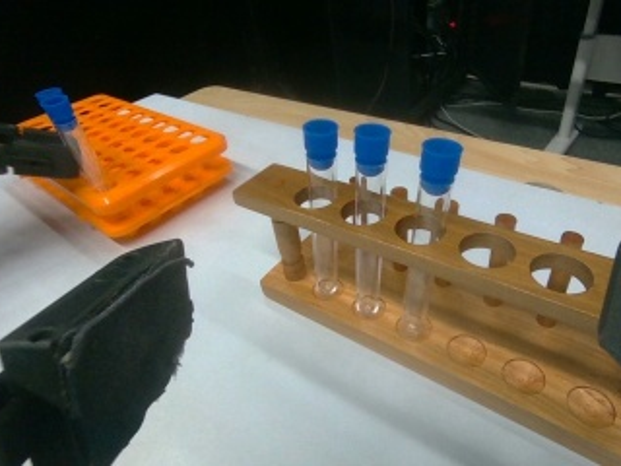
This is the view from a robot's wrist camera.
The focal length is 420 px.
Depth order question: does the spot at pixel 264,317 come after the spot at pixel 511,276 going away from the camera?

yes

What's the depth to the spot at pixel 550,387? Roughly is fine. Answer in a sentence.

The spot at pixel 550,387 sits about 19 cm away.

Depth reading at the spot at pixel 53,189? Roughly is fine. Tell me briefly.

Somewhere near 40 cm.

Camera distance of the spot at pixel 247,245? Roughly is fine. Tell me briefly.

About 34 cm.

